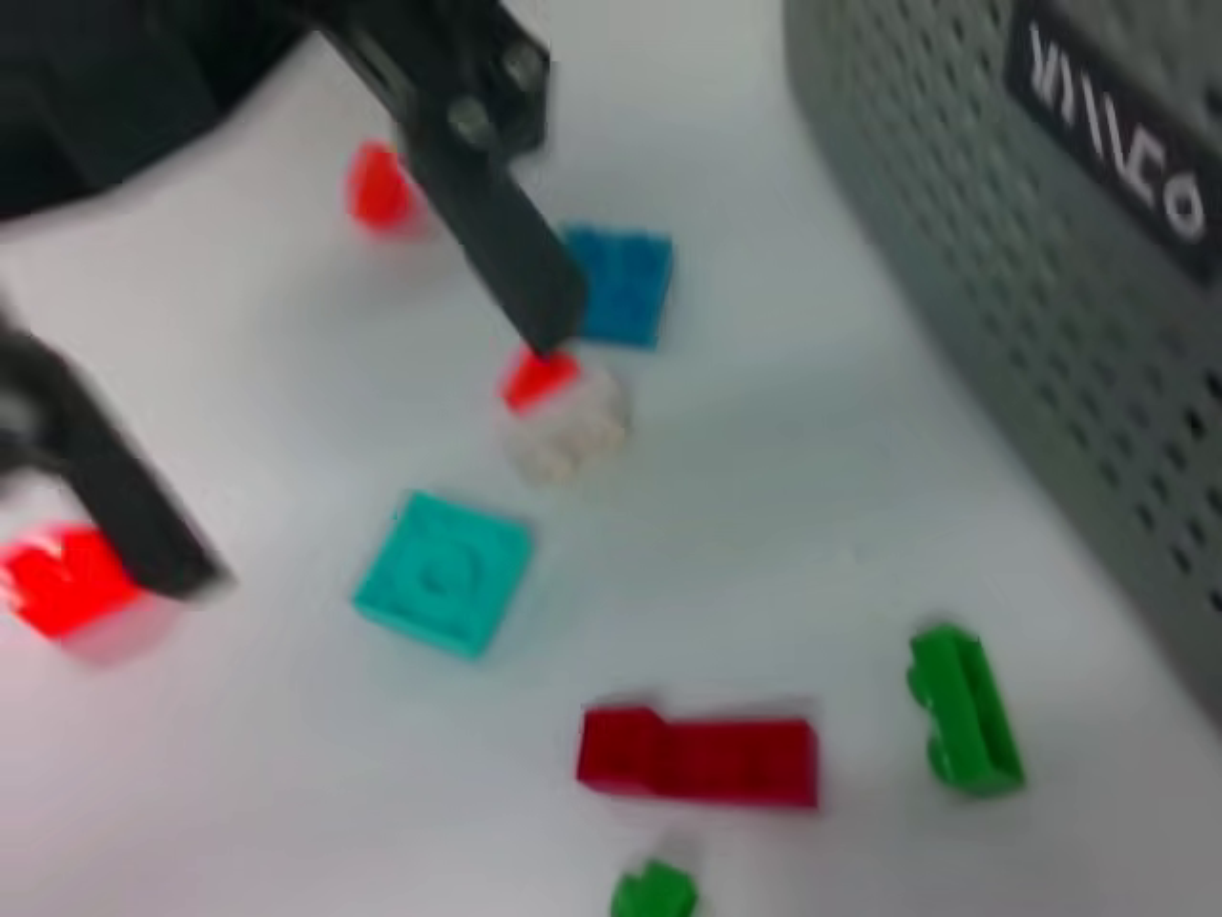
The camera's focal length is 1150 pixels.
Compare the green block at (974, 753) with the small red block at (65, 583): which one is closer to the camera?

The green block

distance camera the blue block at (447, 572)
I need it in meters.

0.272m

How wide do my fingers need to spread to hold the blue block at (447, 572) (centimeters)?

3.3cm

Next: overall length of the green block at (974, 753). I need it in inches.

1.4in

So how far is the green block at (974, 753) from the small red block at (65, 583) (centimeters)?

20.9cm

